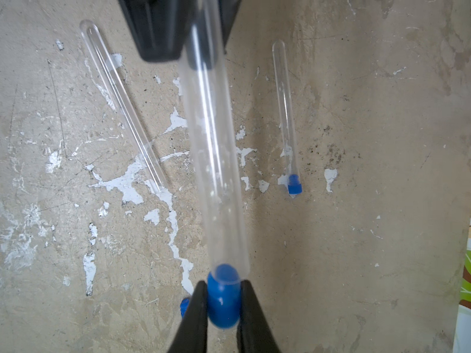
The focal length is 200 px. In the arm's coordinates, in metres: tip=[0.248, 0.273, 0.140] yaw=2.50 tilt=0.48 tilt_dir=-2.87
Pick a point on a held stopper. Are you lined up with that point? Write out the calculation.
Held stopper: at (222, 307)
Spot straight below the gripper: (222, 293)
Error right in the picture ~ -0.005 m
Error up in the picture ~ 0.005 m (as if seen from straight overhead; perspective puts the point's pixel below the landing spot)
Picture right, in the arm's axes = (cos(yaw), sin(yaw)) = (cos(2.50), sin(2.50)) = (-0.801, 0.598)
Picture up, in the arm's axes = (-sin(yaw), cos(yaw)) = (-0.598, -0.801)
Move = error right * picture right + error up * picture up = -0.005 * (-0.801, 0.598) + 0.005 * (-0.598, -0.801) = (0.001, -0.007) m
Target = tip + move = (0.248, 0.273) + (0.001, -0.007) = (0.249, 0.266) m
Length of the move = sqrt(0.001**2 + (-0.007)**2) = 0.007 m
Lined up (within 0.02 m)? 0.007 < 0.02, so yes
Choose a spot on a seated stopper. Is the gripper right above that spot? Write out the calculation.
Seated stopper: at (294, 185)
Spot straight below the gripper: (222, 293)
Error right in the picture ~ 0.126 m
Error up in the picture ~ 0.032 m
Picture right, in the arm's axes = (cos(yaw), sin(yaw)) = (cos(2.50), sin(2.50)) = (-0.801, 0.598)
Picture up, in the arm's axes = (-sin(yaw), cos(yaw)) = (-0.598, -0.801)
Move = error right * picture right + error up * picture up = 0.126 * (-0.801, 0.598) + 0.032 * (-0.598, -0.801) = (-0.120, 0.050) m
Target = tip + move = (0.248, 0.273) + (-0.120, 0.050) = (0.128, 0.323) m
Length of the move = sqrt((-0.120)**2 + 0.050**2) = 0.130 m
Lined up (within 0.02 m)? 0.130 >= 0.02, so no
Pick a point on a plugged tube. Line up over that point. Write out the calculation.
Plugged tube: at (284, 108)
Spot straight below the gripper: (222, 293)
Error right in the picture ~ 0.115 m
Error up in the picture ~ 0.115 m
Picture right, in the arm's axes = (cos(yaw), sin(yaw)) = (cos(2.50), sin(2.50)) = (-0.801, 0.598)
Picture up, in the arm's axes = (-sin(yaw), cos(yaw)) = (-0.598, -0.801)
Move = error right * picture right + error up * picture up = 0.115 * (-0.801, 0.598) + 0.115 * (-0.598, -0.801) = (-0.161, -0.023) m
Target = tip + move = (0.248, 0.273) + (-0.161, -0.023) = (0.087, 0.250) m
Length of the move = sqrt((-0.161)**2 + (-0.023)**2) = 0.163 m
Already lined up (within 0.02 m)? 0.163 >= 0.02, so no
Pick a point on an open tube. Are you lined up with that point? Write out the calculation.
Open tube: at (122, 102)
Spot straight below the gripper: (222, 293)
Error right in the picture ~ -0.059 m
Error up in the picture ~ 0.108 m
Picture right, in the arm's axes = (cos(yaw), sin(yaw)) = (cos(2.50), sin(2.50)) = (-0.801, 0.598)
Picture up, in the arm's axes = (-sin(yaw), cos(yaw)) = (-0.598, -0.801)
Move = error right * picture right + error up * picture up = -0.059 * (-0.801, 0.598) + 0.108 * (-0.598, -0.801) = (-0.017, -0.122) m
Target = tip + move = (0.248, 0.273) + (-0.017, -0.122) = (0.231, 0.151) m
Length of the move = sqrt((-0.017)**2 + (-0.122)**2) = 0.123 m
Lined up (within 0.02 m)? 0.123 >= 0.02, so no
